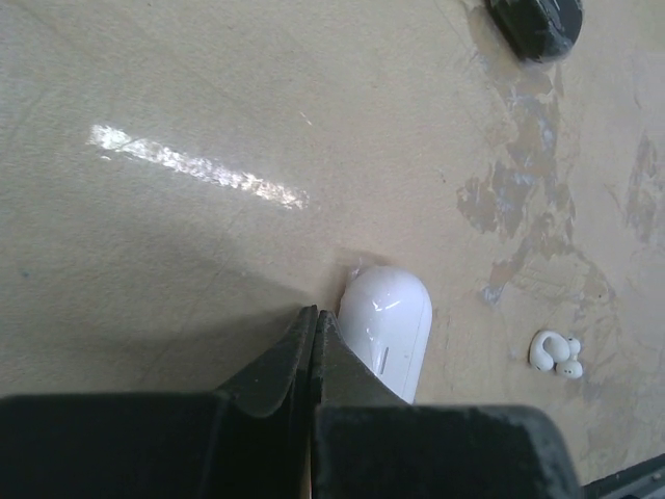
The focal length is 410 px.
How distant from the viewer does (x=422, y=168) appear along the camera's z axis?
0.18m

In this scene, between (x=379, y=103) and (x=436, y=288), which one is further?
(x=436, y=288)

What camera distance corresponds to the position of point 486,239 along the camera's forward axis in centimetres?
21.4

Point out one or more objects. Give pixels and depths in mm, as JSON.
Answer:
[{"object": "white case", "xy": [387, 325], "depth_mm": 144}]

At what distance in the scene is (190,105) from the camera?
11.9 cm

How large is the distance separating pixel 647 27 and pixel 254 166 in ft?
1.16

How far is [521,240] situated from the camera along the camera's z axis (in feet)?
0.77

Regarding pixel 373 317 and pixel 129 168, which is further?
pixel 373 317

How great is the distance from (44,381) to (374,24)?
16.1cm

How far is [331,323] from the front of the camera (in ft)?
0.41

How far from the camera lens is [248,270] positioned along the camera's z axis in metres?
0.14

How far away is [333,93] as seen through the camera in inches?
5.83

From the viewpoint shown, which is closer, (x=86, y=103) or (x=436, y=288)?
(x=86, y=103)

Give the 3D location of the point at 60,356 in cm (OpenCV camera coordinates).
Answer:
(-7.4, 2.7, 10.6)

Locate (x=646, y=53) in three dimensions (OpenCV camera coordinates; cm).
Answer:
(24.2, -15.6, 31.5)

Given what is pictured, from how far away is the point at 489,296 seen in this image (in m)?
0.22

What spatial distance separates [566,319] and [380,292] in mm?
200

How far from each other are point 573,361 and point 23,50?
1.036ft
